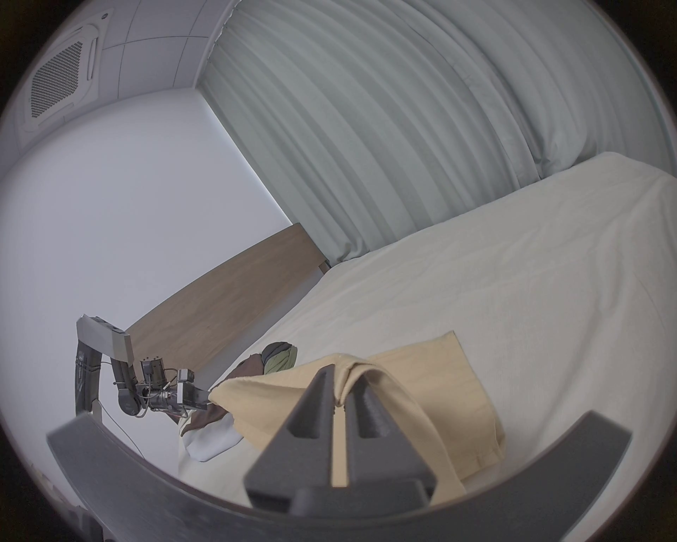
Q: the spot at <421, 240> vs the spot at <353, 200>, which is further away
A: The spot at <353, 200>.
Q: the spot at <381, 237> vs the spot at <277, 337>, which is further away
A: The spot at <381, 237>.
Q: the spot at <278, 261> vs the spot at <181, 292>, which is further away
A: The spot at <278, 261>.
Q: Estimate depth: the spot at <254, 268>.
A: 111.6 cm.
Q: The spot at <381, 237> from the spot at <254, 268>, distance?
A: 86.0 cm.
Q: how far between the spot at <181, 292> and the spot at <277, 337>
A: 60.3 cm.
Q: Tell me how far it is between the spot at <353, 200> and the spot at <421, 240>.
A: 53.2 cm.
